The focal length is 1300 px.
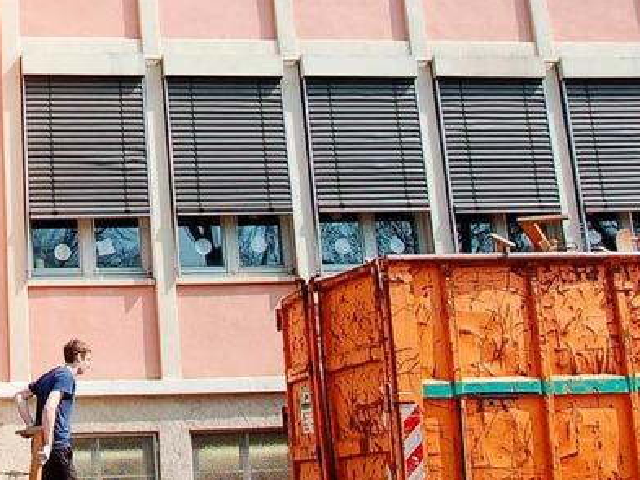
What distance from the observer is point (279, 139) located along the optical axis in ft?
47.3

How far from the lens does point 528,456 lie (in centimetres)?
974

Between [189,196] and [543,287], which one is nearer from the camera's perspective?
[543,287]

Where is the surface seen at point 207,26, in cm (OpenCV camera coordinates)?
(-127, -241, 1459)

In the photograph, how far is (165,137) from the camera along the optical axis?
14111mm

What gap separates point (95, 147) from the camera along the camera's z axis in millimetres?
13891

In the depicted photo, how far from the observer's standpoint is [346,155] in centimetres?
1455

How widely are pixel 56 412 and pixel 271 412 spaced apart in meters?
4.23

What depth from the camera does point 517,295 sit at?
32.8 feet

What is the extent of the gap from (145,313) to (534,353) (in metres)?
5.06

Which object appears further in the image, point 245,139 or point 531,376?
point 245,139

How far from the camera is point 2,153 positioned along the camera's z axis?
13595 millimetres

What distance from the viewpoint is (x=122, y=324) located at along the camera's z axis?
13.5m

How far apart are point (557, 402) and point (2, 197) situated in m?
6.48

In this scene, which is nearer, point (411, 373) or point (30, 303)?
point (411, 373)

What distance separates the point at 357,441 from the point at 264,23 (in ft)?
20.7

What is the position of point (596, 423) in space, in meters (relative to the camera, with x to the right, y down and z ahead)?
(2.11, 1.40, 9.95)

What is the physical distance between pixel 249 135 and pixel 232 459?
3.55 meters

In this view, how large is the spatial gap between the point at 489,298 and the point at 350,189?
4.72m

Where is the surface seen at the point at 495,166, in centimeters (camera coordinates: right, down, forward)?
(202, -84, 1495)

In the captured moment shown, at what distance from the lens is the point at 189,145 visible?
14.1 metres
